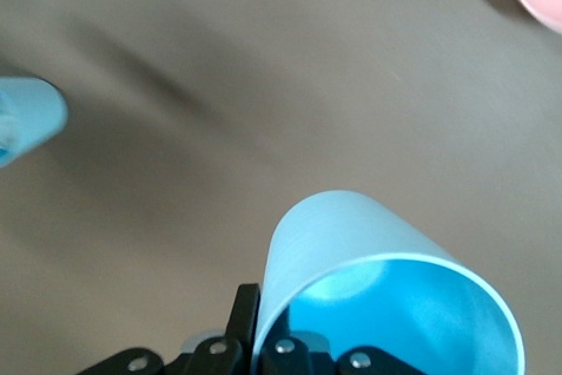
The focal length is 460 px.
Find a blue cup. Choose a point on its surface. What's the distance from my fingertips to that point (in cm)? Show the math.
Where the fingertips would meet: at (264, 307), depth ≈ 16.4 cm
Blue cup: at (25, 112), depth ≈ 38.4 cm
Forward = object depth − fingertip depth = 38.4 − 16.4 = 22.0 cm
Right of the fingertips ≈ -21.7 cm
Down from the fingertips ≈ -8.4 cm
Total distance = √(forward² + right² + down²) = √(22.0² + (-21.7)² + (-8.4)²) = 32.0 cm
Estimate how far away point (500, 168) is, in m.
0.415
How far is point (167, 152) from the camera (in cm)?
45.0
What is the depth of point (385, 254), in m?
0.117
